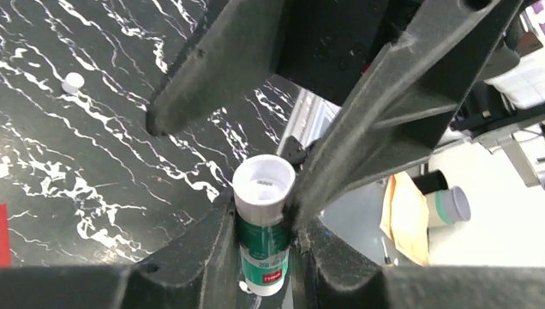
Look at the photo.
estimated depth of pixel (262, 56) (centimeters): 16
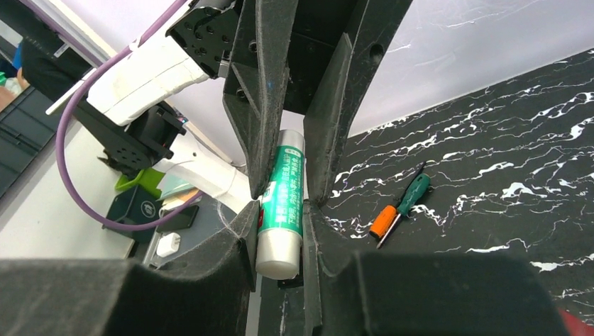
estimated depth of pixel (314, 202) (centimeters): 14
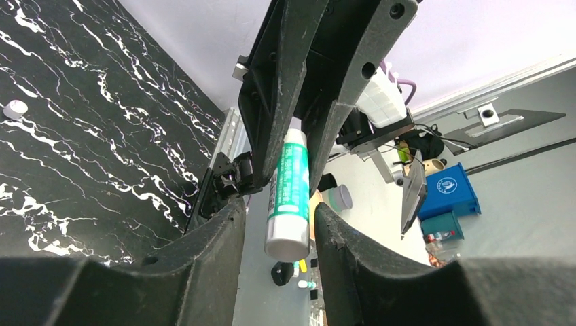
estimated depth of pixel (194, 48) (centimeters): 76
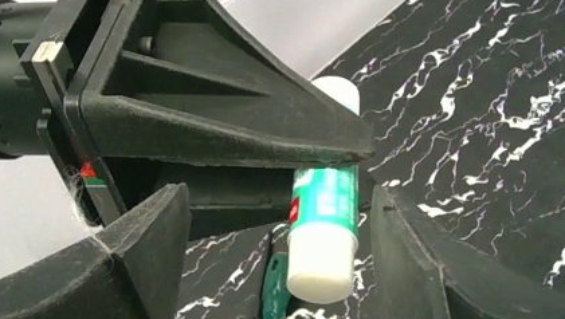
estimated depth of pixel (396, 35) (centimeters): 72
